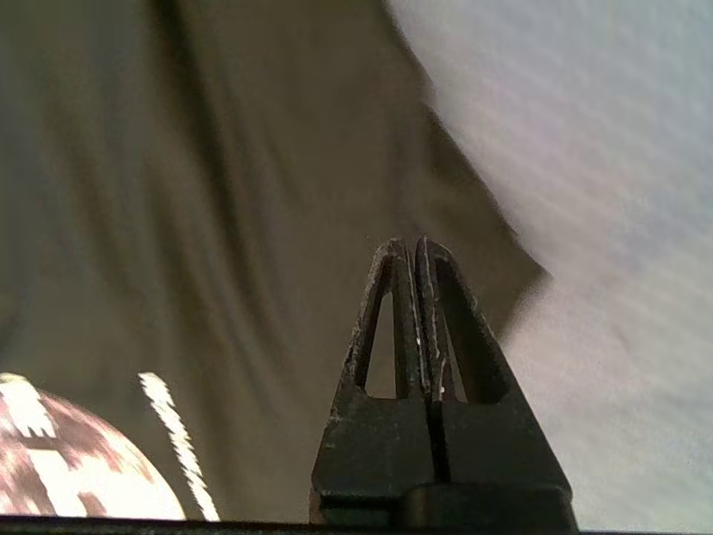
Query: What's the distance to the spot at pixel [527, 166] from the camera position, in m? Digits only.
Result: 0.141
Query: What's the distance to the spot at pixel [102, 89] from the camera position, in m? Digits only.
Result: 0.148
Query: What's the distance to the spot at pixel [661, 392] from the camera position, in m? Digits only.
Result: 0.159
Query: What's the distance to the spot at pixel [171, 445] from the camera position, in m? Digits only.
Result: 0.192
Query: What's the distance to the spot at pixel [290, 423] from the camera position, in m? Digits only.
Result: 0.173
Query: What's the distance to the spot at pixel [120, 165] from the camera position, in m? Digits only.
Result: 0.155
